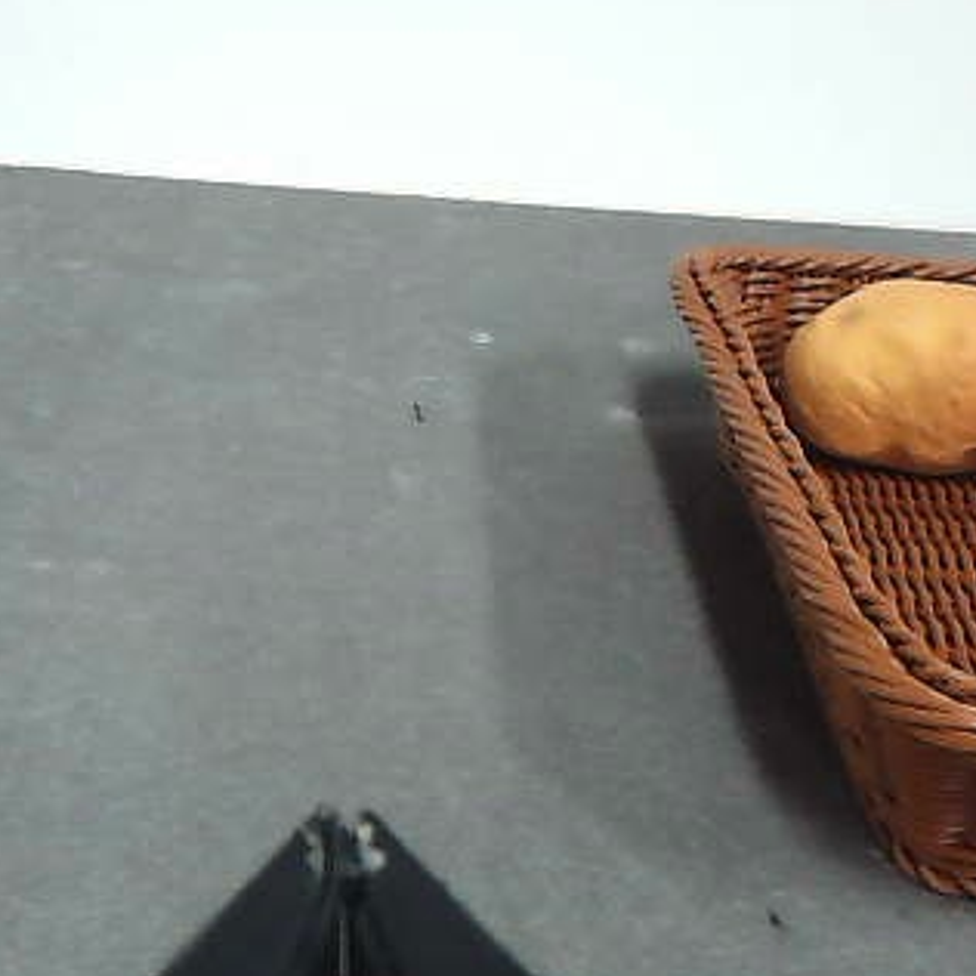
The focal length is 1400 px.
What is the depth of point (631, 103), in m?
0.719
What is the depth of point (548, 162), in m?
0.734
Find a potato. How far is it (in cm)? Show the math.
Pixel: (915, 375)
Edge pixels: (928, 470), (947, 285)
Size in pixels = sqrt((947 - 928)^2 + (470 - 285)^2) = 186 px
Real size: about 5.8 cm
Depth = focal length * real size / size in pixels = 1400 * 5.8 / 186 = 43.7 cm
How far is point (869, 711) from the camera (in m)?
0.295
